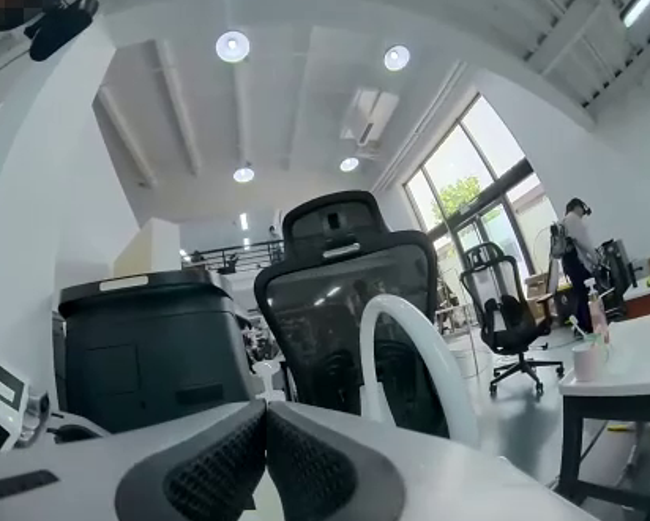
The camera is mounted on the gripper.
Taking depth into account, the surface at [267, 371] and the surface at [349, 163] are 6.56 meters apart.
Along the camera's viewing axis, the surface at [306, 194] is 6.98 meters out.
The distance from the camera to the surface at [97, 153] is 1.82 meters.
